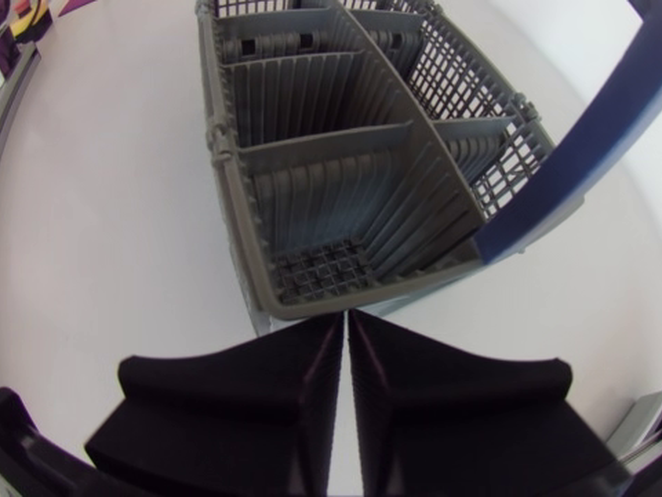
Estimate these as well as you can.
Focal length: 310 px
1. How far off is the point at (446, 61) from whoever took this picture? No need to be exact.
The point at (446, 61) lies at roughly 16 cm from the camera.
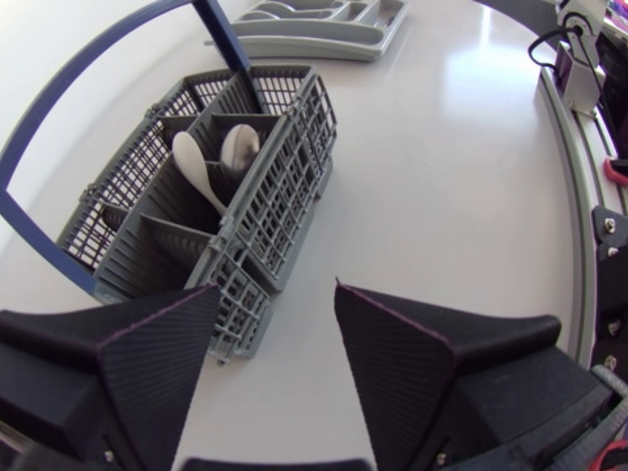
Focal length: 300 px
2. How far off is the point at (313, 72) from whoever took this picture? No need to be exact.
The point at (313, 72) lies at roughly 21 cm from the camera.
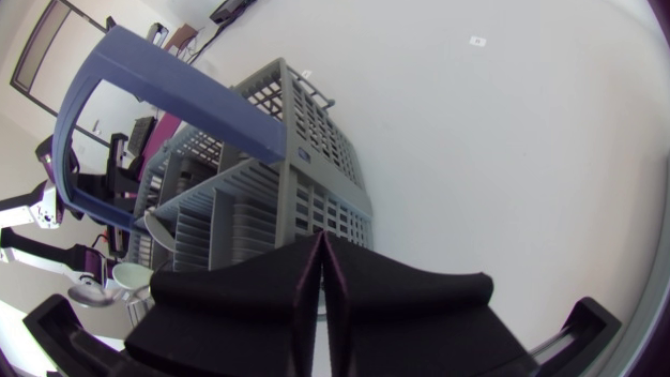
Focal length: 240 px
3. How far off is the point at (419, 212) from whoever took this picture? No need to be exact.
The point at (419, 212) lies at roughly 18 cm from the camera.
